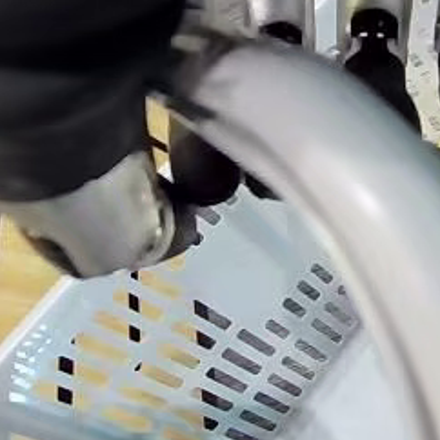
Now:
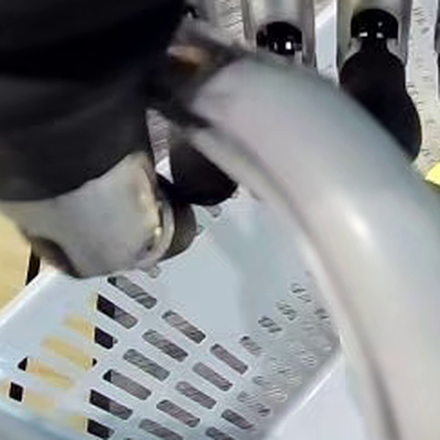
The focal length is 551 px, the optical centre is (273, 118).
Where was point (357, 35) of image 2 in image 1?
on the gripper
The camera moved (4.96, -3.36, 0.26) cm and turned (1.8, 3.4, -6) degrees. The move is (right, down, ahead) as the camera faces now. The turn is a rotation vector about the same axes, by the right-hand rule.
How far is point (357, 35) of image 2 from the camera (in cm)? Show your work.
Match in image 1: it moves with the camera, so can't triangulate
Estimated depth ~ 14.2 cm
